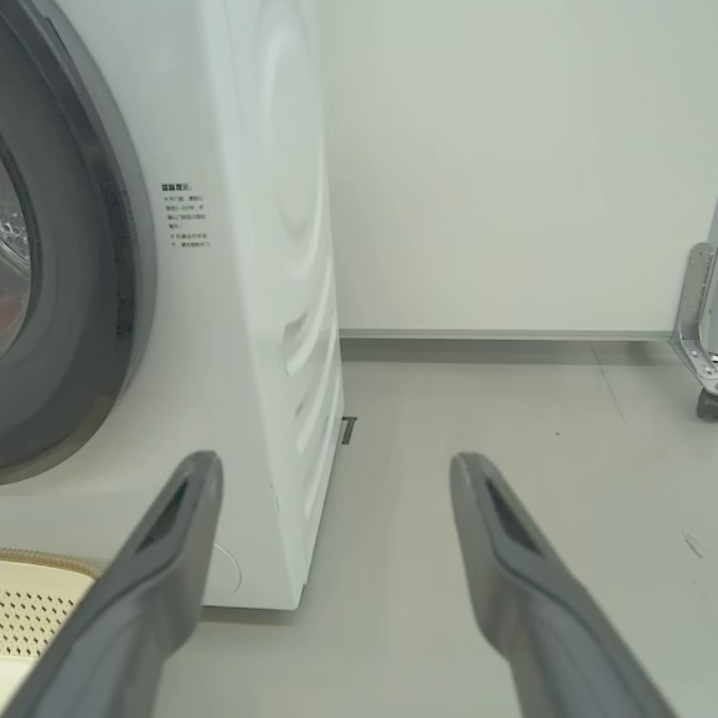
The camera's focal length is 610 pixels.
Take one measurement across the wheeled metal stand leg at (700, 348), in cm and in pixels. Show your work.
Real span ≈ 24.0 cm
Endpoints: (687, 265), (711, 419)
Span in pixels = √((711 - 687)² + (419 - 265)²) = 156 px
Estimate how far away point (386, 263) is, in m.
0.984
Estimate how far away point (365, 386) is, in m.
1.035
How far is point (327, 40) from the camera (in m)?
0.812
